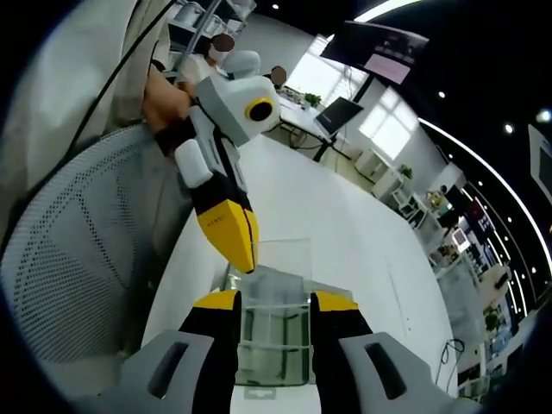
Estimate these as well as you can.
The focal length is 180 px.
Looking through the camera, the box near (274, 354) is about 19.4cm away.
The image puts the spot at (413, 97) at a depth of 312.7cm.
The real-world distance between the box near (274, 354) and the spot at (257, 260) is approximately 17.8cm.
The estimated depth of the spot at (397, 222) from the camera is 87.7cm.
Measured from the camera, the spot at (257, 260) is 12.2cm away.
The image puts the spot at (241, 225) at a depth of 11.6cm.
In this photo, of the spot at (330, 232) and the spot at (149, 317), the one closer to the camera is the spot at (149, 317).
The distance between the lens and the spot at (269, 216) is 39.4cm.
